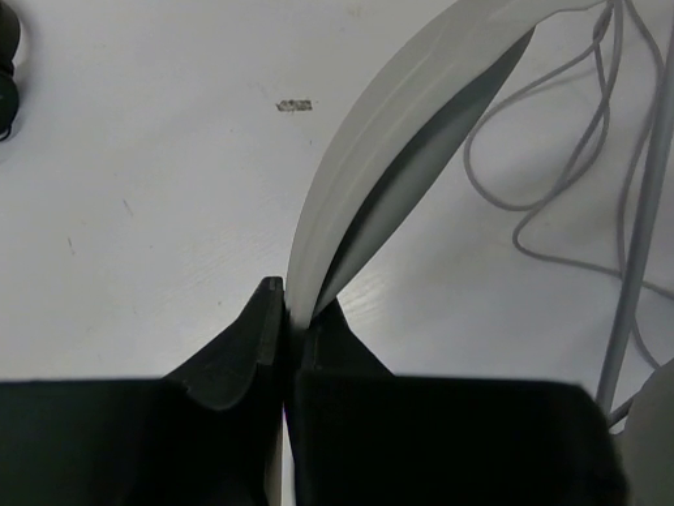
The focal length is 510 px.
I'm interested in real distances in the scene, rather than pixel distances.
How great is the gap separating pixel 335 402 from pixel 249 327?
2.89 inches

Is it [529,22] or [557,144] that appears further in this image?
[557,144]

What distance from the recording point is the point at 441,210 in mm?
417

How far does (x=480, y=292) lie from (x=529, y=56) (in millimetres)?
198

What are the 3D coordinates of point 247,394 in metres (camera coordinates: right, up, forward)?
(-0.012, -0.019, 0.069)

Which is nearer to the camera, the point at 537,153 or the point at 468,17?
the point at 468,17

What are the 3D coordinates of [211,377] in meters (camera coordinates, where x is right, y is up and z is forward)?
(-0.020, -0.019, 0.080)

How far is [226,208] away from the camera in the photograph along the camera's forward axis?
44.0 cm

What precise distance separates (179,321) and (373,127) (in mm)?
377

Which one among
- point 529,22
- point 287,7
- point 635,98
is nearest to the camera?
point 529,22

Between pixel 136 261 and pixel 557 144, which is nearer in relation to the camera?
pixel 557 144

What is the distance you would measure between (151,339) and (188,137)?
180mm

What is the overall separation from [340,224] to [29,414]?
73mm

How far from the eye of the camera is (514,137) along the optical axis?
1.358ft

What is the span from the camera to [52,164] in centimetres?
46.5

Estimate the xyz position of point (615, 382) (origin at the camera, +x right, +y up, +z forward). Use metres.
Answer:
(0.209, -0.097, 0.390)

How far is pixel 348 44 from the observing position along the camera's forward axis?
43.8 cm

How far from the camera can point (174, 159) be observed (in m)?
0.450

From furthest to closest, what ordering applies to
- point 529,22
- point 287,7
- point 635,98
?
point 287,7, point 635,98, point 529,22

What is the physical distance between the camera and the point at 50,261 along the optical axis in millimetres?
458

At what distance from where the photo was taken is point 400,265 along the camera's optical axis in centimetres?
41.7

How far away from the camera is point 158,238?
0.446 metres

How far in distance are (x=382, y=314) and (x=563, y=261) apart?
0.480ft
